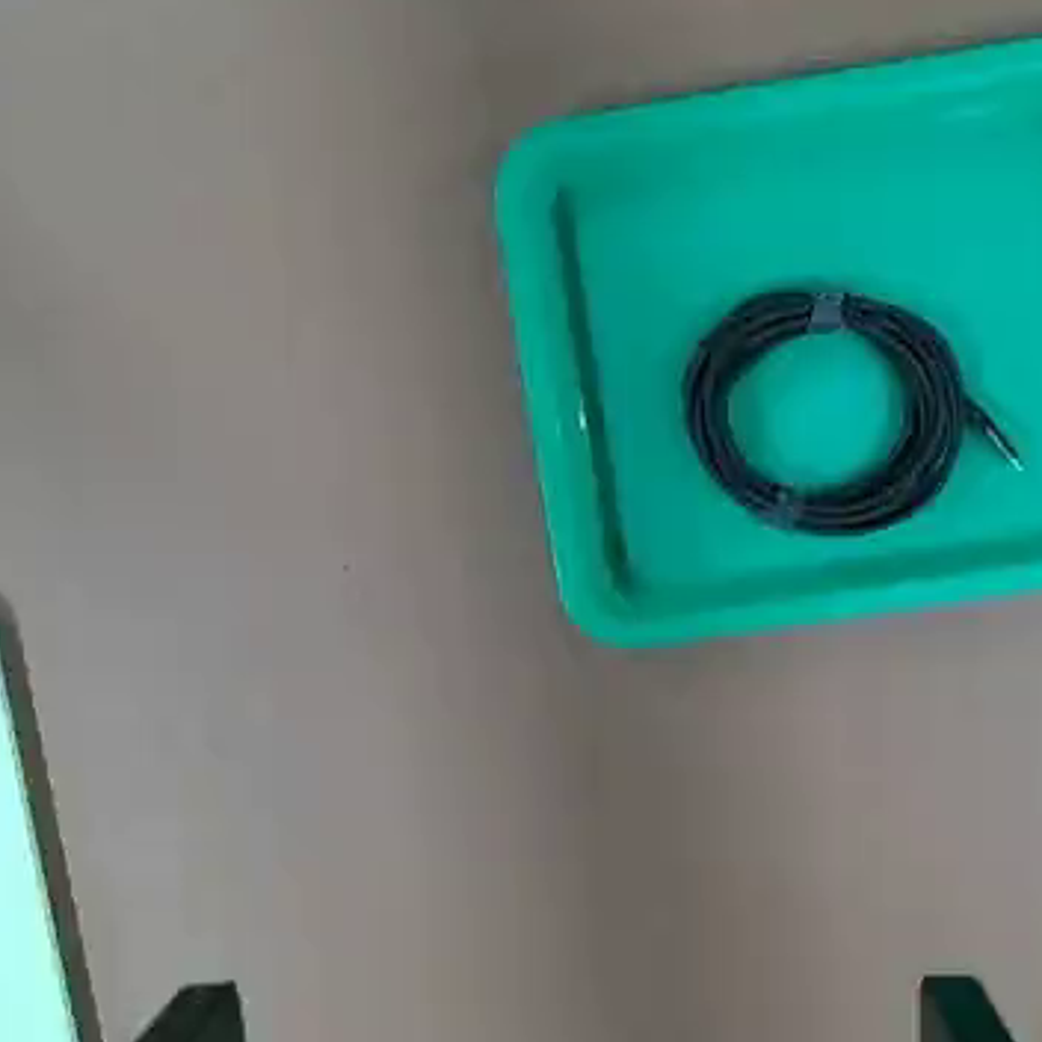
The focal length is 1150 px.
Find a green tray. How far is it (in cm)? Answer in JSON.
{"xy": [552, 398], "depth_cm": 58.3}
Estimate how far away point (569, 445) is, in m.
0.589
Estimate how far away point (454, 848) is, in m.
0.643
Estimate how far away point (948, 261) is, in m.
0.587
